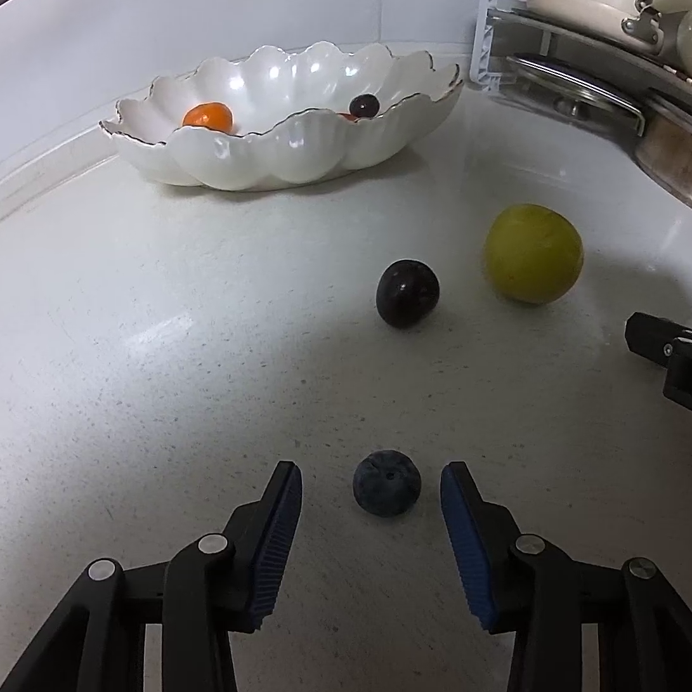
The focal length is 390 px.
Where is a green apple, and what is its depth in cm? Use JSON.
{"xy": [534, 254], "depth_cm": 15.5}
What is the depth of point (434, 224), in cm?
22.1
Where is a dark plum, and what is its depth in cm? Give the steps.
Pixel: (407, 293)
Endpoints: (381, 317), (430, 268)
Size in pixels = sqrt((430 - 381)^2 + (317 - 268)^2) = 69 px
Actual size: about 3.0 cm
Depth = focal length * actual size / size in pixels = 390 * 3.0 / 69 = 17.0 cm
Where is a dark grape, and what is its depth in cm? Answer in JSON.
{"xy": [364, 104], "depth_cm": 28.1}
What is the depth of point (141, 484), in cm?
13.1
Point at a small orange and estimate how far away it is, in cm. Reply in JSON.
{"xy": [208, 116], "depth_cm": 25.3}
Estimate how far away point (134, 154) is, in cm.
18.2
